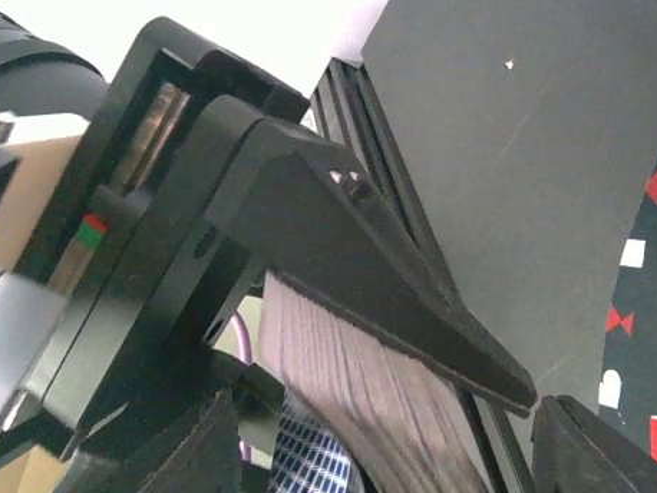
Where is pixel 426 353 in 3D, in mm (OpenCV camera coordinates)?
(19, 21, 109)

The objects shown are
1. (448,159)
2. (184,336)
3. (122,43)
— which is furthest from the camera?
(122,43)

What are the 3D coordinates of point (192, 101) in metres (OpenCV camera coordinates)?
(-0.025, -0.027, 0.106)

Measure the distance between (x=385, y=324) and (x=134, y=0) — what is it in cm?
58.8

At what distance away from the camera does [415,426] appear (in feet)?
0.27

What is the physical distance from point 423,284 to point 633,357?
155 mm

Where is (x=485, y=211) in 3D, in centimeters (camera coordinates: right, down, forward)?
(9.5, -2.1, 33.3)

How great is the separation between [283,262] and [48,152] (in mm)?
43

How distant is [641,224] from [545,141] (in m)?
0.09

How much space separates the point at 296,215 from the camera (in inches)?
3.96

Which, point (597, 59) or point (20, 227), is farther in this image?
point (597, 59)

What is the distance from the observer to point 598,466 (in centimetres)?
6.5

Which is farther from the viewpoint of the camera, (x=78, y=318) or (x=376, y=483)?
(x=78, y=318)

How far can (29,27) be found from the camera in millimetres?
591

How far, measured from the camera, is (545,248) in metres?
0.28

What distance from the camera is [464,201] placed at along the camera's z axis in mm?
356

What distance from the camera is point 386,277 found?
0.10 meters

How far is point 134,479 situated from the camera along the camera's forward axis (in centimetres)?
6.7

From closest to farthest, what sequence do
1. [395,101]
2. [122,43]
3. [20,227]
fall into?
[20,227]
[395,101]
[122,43]

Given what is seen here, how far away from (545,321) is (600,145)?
9.1cm

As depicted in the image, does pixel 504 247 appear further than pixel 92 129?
Yes

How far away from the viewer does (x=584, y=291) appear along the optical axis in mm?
251

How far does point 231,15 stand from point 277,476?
23.11 inches
